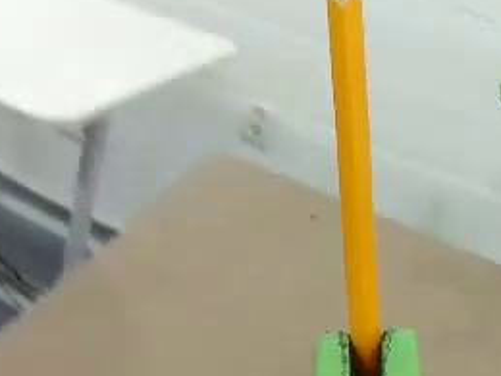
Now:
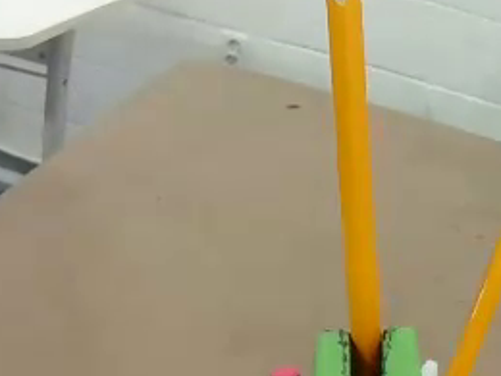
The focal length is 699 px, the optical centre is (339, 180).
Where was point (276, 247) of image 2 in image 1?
[284, 360]
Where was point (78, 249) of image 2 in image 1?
[114, 349]
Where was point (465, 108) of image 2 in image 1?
[475, 199]
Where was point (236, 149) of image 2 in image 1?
[256, 258]
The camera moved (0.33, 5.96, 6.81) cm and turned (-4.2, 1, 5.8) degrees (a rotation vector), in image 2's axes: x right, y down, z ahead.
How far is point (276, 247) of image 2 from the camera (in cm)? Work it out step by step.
In image 1: (284, 360)
Lens distortion: too large to triangulate
Depth by eye: about 46.6 cm
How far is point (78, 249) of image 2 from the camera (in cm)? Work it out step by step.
In image 1: (114, 349)
Lens distortion: too large to triangulate
Depth by eye: about 41.1 cm
